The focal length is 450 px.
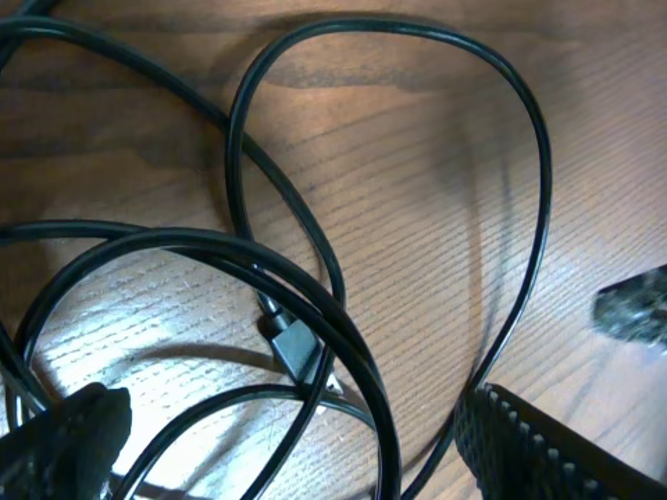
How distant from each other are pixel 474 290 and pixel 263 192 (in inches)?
4.49

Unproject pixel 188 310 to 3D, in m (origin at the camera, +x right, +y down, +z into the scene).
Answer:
(-0.043, 0.018, 0.129)

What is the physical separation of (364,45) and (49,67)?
96mm

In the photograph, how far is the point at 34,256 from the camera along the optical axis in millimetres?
104

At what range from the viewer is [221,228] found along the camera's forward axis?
13.1cm

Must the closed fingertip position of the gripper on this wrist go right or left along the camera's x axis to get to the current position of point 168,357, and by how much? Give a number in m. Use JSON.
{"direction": "left", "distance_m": 0.039}

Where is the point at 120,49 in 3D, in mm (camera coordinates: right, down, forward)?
(-52, -49, 106)

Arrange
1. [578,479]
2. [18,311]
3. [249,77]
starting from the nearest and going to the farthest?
[578,479] → [18,311] → [249,77]

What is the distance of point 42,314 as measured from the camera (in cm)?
10.2

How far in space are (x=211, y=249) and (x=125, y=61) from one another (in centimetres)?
5.1

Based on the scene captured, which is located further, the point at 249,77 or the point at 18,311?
the point at 249,77

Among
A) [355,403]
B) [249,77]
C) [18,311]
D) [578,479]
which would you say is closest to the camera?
[578,479]

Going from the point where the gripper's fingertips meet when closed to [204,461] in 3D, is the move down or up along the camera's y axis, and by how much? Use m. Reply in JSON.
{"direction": "down", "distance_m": 0.034}

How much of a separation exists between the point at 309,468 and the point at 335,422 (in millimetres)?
19

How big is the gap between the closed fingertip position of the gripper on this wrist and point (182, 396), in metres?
0.053

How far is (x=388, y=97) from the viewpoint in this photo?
6.34 inches

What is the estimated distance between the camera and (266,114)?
134 millimetres

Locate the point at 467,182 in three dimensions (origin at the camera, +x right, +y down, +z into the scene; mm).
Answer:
(55, -28, 192)

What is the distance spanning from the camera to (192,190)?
0.409 ft

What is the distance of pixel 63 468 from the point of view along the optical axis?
7.2cm

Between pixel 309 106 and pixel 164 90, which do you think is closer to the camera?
pixel 164 90

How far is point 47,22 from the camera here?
0.314 feet

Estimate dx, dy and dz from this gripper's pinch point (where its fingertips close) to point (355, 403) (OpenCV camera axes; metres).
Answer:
(0.017, 0.025, 0.079)

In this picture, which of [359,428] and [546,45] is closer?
[359,428]

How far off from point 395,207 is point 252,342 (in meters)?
0.072

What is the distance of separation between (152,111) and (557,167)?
0.194 m

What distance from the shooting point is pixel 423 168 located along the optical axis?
176 mm
